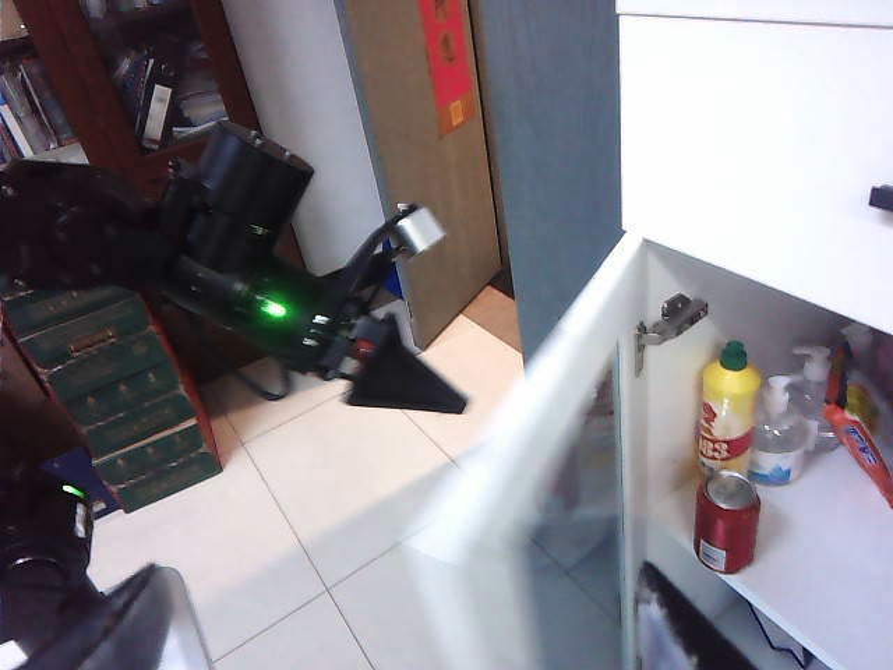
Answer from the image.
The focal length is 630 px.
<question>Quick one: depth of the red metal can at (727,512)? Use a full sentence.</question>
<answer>The red metal can at (727,512) has a depth from the camera of 68.5 cm.</answer>
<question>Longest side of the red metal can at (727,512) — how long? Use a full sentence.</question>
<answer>From one end to the other, the red metal can at (727,512) is roughly 12.0 cm.</answer>
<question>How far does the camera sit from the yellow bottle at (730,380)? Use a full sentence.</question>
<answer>The estimated depth of the yellow bottle at (730,380) from the camera is 71.6 cm.</answer>
